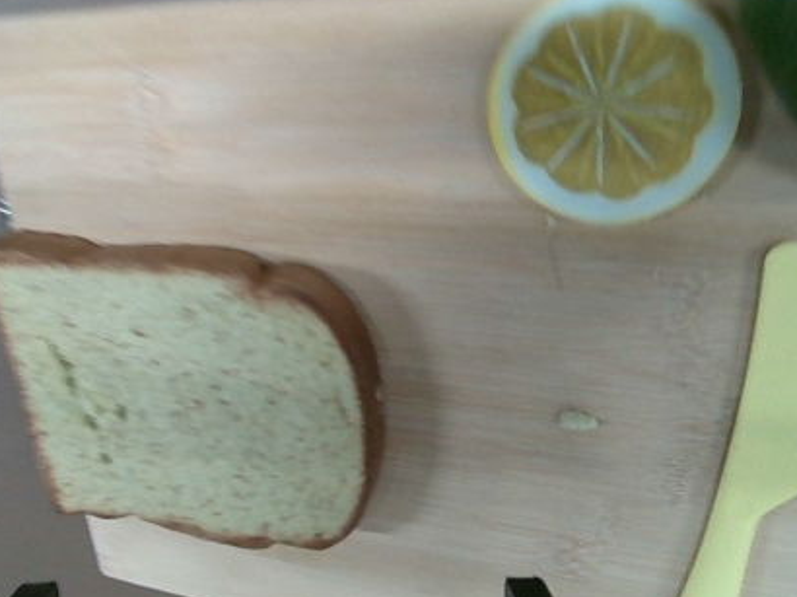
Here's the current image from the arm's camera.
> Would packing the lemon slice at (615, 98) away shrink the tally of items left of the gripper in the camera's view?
No.
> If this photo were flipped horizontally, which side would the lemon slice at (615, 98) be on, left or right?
Left.
